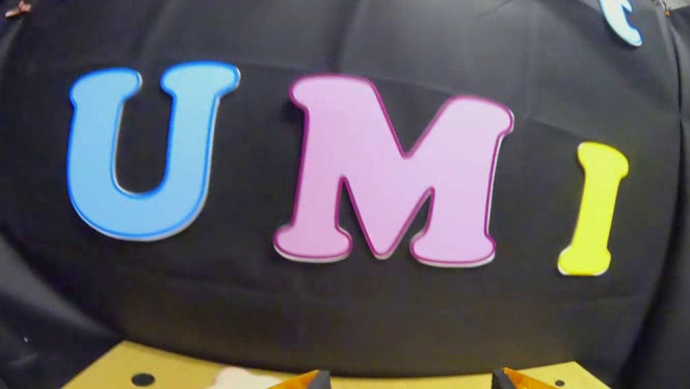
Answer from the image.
From the camera, how far is point 272,372? Roughly is fine.
=> It's roughly 595 millimeters from the lens.
From the camera, how far is point 481,100? Roughly is fine.
=> It's roughly 497 millimeters from the lens.
From the camera, how far is point 311,143? Roughly is fine.
=> It's roughly 486 millimeters from the lens.
